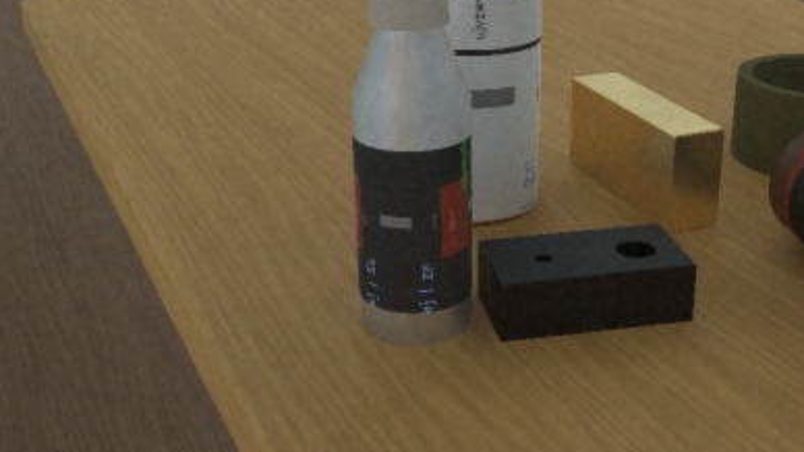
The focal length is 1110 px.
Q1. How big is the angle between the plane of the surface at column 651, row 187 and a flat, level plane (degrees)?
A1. 90 deg

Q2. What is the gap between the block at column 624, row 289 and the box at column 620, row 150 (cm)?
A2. 4.6 centimeters

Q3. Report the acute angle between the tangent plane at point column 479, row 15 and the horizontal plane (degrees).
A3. 90 deg

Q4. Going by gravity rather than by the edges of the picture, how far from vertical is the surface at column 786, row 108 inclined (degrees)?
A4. 0 deg

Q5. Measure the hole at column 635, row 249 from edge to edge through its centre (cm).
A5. 1.7 centimeters

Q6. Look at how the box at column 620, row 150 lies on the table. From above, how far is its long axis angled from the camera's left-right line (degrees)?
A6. 71 deg

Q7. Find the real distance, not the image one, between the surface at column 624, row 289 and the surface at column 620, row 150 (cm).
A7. 13.9 centimeters

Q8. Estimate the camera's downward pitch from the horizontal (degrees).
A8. 24 deg

